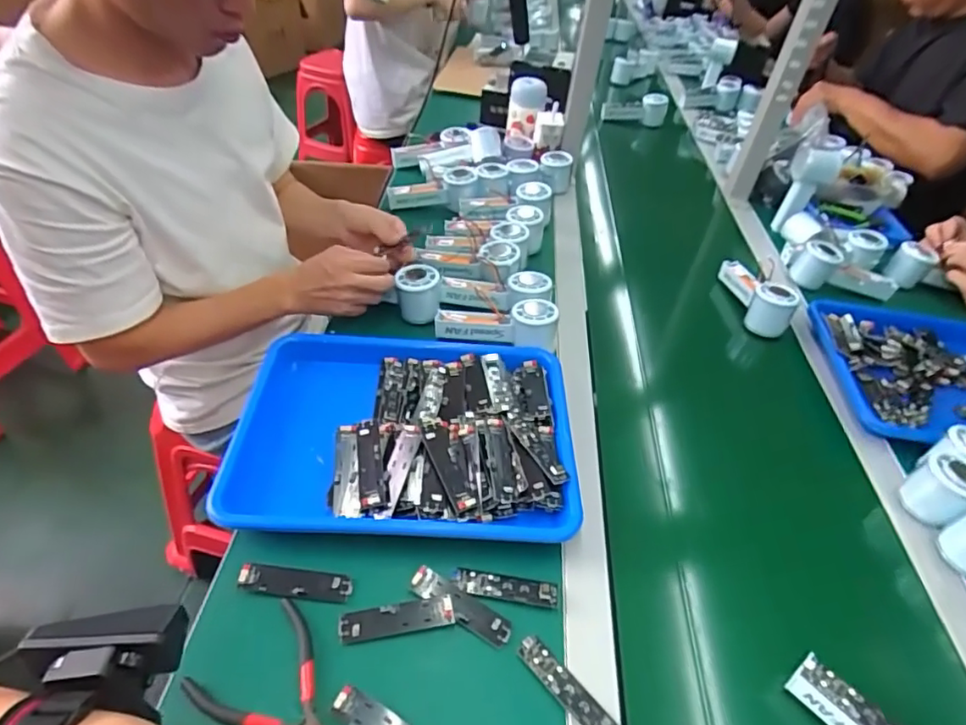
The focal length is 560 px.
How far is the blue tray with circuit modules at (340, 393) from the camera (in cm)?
58.9
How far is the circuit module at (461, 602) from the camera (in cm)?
47.5
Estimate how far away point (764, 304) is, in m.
0.820
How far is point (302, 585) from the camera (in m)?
0.469
